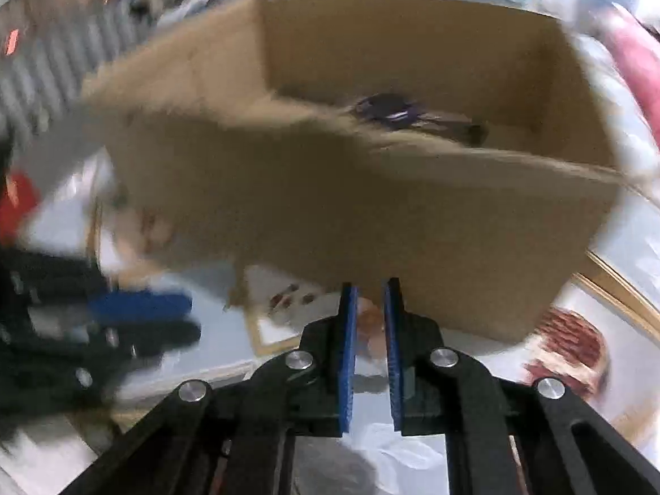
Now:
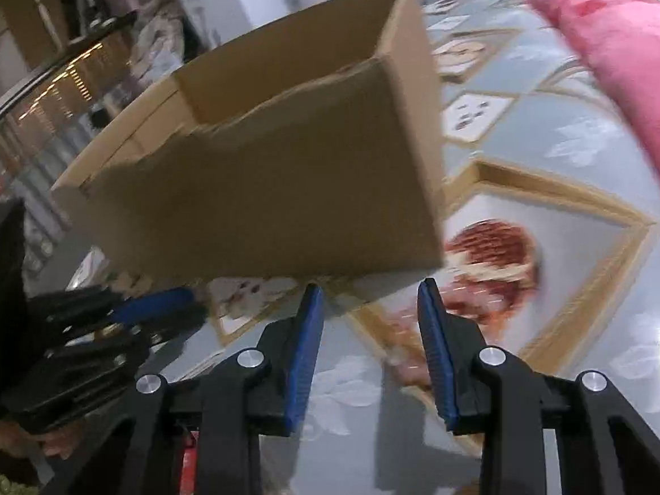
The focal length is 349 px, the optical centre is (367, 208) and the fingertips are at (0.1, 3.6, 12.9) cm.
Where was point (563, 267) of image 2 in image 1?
[622, 384]
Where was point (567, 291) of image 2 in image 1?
[620, 407]
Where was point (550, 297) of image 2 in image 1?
[606, 408]
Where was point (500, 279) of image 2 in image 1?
[571, 376]
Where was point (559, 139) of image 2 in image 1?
[646, 253]
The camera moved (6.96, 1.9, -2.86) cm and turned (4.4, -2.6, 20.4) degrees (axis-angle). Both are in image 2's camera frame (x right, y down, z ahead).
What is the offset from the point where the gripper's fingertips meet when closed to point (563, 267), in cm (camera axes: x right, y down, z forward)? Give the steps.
Match in image 1: (622, 384)
Lens distortion: too large to triangulate
Estimated depth: about 14.1 cm
Right of the camera: about 9.0 cm
Down from the camera: about 2.7 cm
Offset = (right, down, depth) - fingertips = (9.0, 2.7, 14.1) - (0.1, 3.6, 12.9) = (8.9, -0.9, 1.2) cm
If I closed now, would that point be between the fingertips? no
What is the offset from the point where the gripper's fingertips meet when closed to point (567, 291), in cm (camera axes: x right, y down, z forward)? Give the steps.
Match in image 1: (620, 407)
Lens distortion: too large to triangulate
Estimated depth: about 13.2 cm
Right of the camera: about 8.8 cm
Down from the camera: about 3.6 cm
Offset = (right, down, depth) - fingertips = (8.8, 3.6, 13.2) - (0.1, 3.6, 12.9) = (8.7, 0.0, 0.3) cm
If I closed now, would that point be between the fingertips? no
